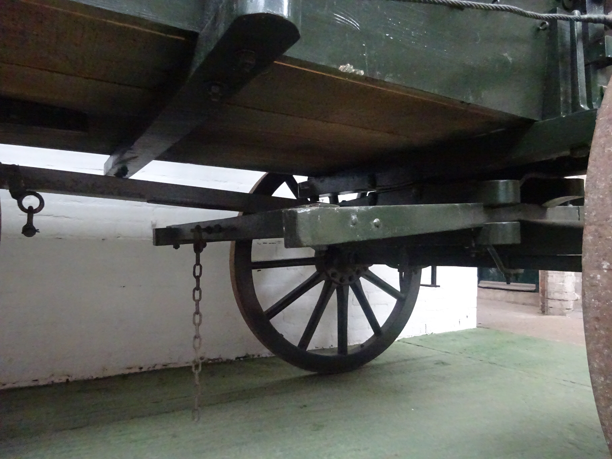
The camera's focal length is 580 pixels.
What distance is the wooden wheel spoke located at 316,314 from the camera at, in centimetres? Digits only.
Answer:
263
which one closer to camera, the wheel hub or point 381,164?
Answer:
point 381,164
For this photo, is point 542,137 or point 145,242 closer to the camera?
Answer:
point 542,137
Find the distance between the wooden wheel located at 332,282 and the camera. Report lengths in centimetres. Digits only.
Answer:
261
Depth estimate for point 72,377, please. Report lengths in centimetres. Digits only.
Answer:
246
